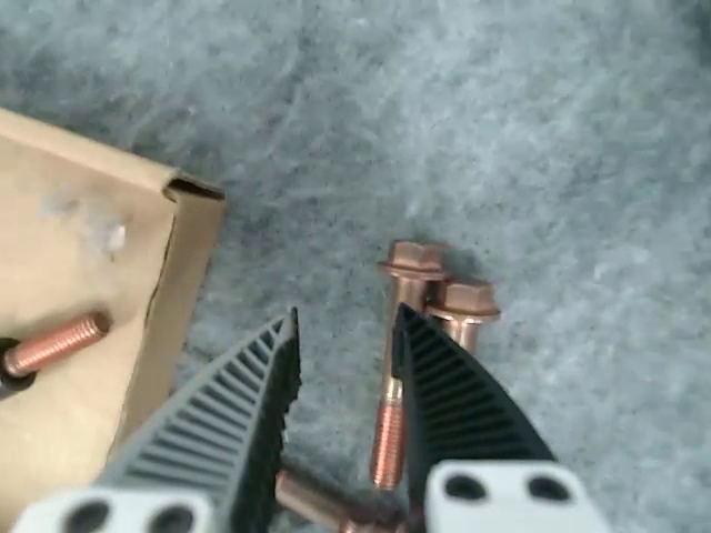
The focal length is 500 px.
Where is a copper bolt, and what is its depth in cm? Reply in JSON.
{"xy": [464, 305], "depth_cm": 13.6}
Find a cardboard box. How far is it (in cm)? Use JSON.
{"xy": [70, 188], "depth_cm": 15.9}
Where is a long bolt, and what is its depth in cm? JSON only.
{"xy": [56, 344], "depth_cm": 15.1}
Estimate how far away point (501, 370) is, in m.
0.150
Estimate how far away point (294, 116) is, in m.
0.150
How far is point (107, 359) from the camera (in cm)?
16.3
